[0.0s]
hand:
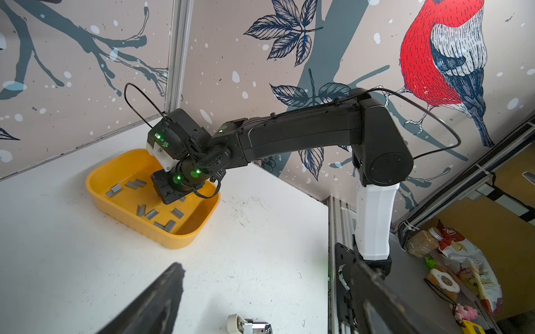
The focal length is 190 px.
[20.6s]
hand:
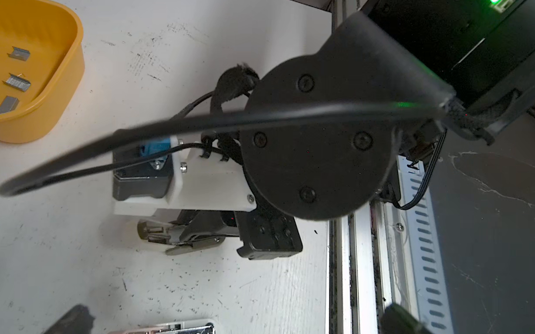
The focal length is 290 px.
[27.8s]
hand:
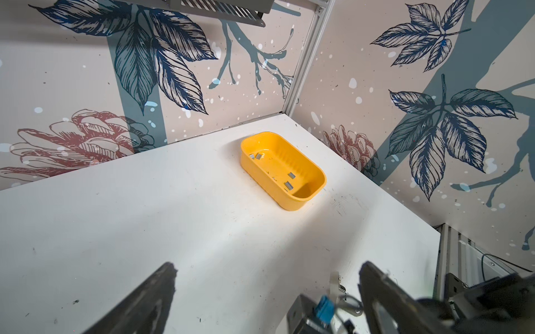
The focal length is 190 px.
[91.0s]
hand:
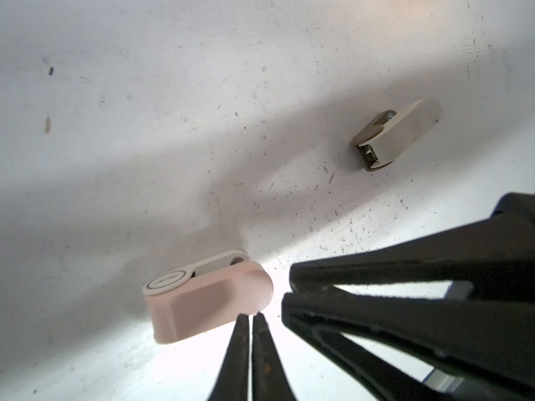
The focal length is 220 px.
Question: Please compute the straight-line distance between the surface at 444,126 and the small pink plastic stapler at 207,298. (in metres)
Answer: Approximately 0.297 m

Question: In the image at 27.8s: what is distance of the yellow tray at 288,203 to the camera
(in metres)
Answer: Approximately 0.467 m

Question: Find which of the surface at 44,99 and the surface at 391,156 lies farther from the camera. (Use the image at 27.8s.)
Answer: The surface at 391,156

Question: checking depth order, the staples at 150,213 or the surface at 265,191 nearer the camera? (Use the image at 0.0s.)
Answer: The staples at 150,213

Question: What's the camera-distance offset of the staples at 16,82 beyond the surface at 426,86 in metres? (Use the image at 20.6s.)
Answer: Approximately 0.225 m

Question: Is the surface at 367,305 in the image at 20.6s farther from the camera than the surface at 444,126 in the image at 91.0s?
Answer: Yes

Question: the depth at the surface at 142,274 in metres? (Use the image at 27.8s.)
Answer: Approximately 0.316 m

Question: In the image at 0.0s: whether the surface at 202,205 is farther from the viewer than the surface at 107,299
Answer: Yes

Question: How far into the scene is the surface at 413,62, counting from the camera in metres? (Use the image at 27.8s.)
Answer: Approximately 0.552 m

